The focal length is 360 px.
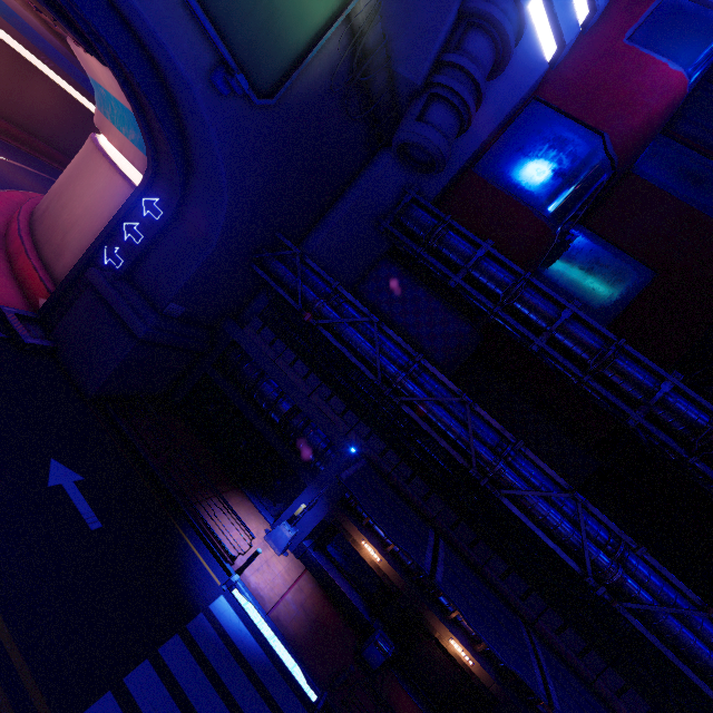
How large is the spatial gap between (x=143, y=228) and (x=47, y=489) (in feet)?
36.4

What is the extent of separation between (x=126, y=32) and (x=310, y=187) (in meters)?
8.02

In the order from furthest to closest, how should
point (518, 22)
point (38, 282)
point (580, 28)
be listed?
point (580, 28) > point (38, 282) > point (518, 22)

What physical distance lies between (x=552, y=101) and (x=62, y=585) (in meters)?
29.7

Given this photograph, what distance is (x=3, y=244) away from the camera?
20.1m

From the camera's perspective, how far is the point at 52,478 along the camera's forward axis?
11305 mm

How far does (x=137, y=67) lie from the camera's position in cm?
1125

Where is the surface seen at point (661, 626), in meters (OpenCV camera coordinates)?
(10.06, 8.92, 11.77)

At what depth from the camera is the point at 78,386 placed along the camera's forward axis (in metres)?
15.3

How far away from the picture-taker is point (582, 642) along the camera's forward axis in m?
13.4

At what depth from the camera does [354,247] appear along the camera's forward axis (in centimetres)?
1988

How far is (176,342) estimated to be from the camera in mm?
16328

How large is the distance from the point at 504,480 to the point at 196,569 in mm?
11495

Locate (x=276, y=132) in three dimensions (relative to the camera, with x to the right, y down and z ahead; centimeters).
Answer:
(-302, -850, 1350)

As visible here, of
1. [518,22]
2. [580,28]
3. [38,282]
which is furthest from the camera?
[580,28]

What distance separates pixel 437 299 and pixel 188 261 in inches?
491

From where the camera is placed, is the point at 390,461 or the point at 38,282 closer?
the point at 390,461

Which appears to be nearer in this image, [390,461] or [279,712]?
[279,712]

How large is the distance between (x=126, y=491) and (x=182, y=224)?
435 inches

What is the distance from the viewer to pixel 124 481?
13.2m

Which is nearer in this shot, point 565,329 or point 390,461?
point 390,461

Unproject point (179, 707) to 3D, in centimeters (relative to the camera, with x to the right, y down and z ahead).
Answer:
(-440, 877, 889)

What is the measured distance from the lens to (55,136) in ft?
138
